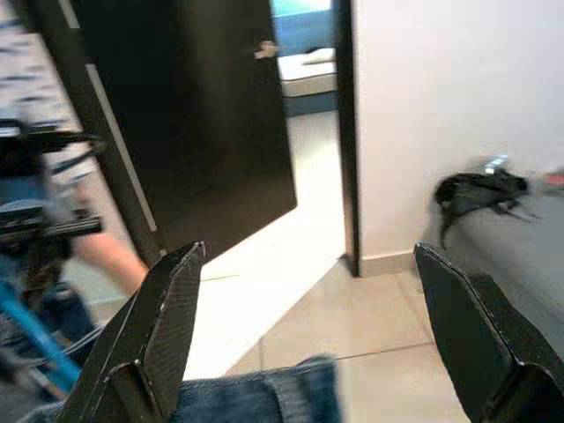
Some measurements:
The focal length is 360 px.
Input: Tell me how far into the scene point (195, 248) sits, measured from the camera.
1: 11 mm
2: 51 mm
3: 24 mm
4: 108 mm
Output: 4
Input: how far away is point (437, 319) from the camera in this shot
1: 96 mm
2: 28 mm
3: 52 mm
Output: 1
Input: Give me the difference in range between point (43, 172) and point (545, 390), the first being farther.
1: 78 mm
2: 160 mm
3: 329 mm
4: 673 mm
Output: 2
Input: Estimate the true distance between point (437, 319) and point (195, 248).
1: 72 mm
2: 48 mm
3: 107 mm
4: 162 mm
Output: 1
